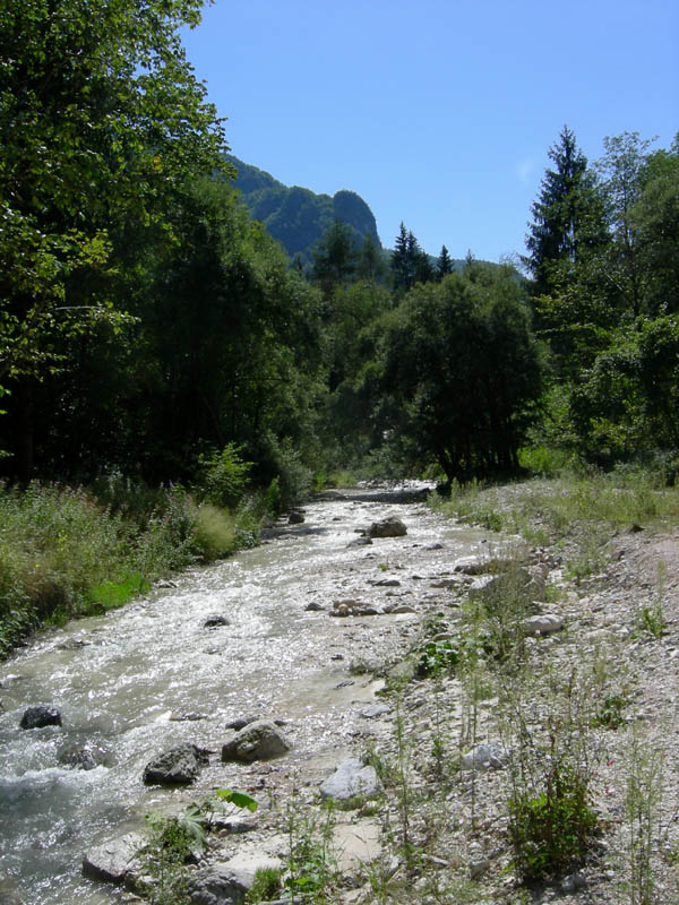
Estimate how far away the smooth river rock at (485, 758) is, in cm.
485.0
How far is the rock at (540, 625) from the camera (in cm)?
800.0
